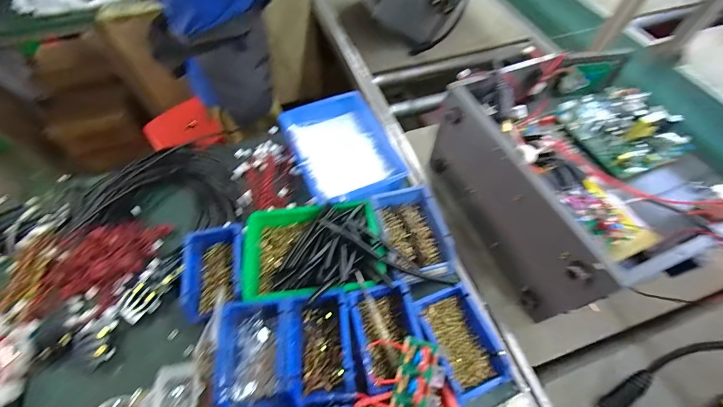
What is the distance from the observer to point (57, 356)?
0.53 m

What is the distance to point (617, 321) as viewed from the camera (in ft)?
1.94

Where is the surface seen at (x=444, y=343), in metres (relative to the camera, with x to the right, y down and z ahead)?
(0.140, 0.237, 0.528)

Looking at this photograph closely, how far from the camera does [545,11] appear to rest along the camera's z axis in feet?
4.38

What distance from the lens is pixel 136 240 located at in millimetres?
626

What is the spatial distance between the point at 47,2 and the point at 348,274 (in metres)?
1.56

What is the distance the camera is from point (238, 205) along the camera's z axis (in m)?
0.69

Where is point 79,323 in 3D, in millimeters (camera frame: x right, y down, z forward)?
(-498, 212, 550)

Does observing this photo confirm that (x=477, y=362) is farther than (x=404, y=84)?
No

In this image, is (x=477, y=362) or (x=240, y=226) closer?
(x=477, y=362)

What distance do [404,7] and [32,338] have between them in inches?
45.01

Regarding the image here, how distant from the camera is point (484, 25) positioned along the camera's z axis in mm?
1021

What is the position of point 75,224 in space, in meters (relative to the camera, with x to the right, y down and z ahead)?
(-0.584, 0.042, 0.635)

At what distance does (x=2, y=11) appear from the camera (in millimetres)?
1119

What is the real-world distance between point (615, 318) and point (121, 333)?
908 millimetres

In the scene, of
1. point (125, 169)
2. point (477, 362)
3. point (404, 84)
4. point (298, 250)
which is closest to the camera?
point (477, 362)

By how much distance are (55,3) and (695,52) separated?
231.0cm

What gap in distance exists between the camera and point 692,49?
1.08 meters

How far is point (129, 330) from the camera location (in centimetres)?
55.4

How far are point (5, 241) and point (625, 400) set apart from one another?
1.26 meters

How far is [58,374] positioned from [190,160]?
1.512ft

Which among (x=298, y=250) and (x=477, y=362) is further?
(x=298, y=250)

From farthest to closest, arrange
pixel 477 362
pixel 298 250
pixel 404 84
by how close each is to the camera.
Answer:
pixel 404 84 → pixel 298 250 → pixel 477 362
